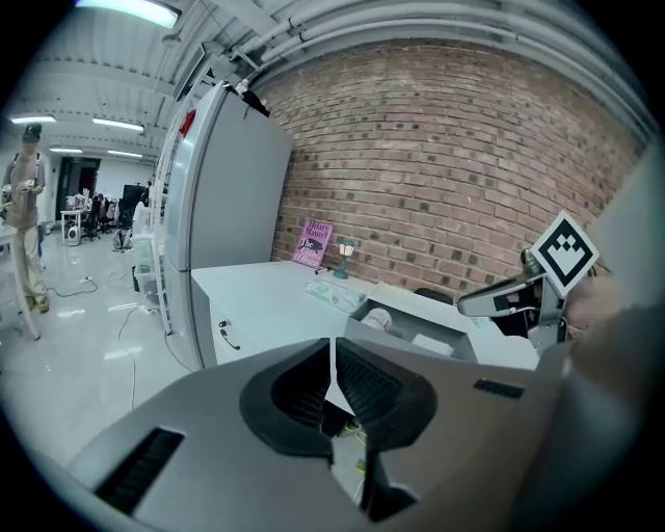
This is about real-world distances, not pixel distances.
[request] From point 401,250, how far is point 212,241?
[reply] approx 85.9 centimetres
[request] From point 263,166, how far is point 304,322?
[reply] approx 80.6 centimetres
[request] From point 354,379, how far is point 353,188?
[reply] approx 81.5 centimetres
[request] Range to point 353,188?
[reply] 75.0 centimetres or so.
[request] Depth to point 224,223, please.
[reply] 63.8 centimetres, roughly.
